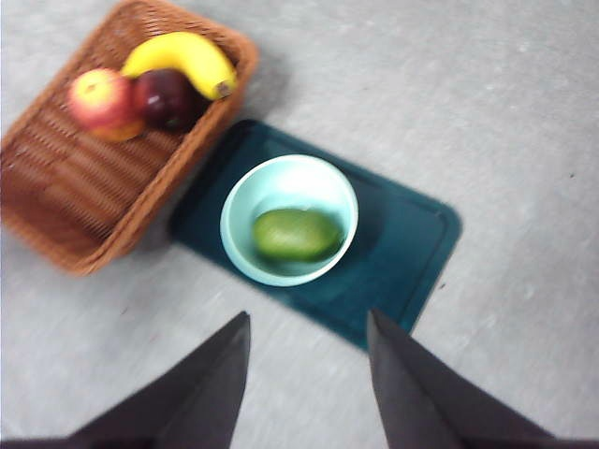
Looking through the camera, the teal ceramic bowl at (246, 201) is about 397 mm away.
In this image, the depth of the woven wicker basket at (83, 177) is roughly 473 mm.
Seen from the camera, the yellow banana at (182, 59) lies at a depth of 424 mm.
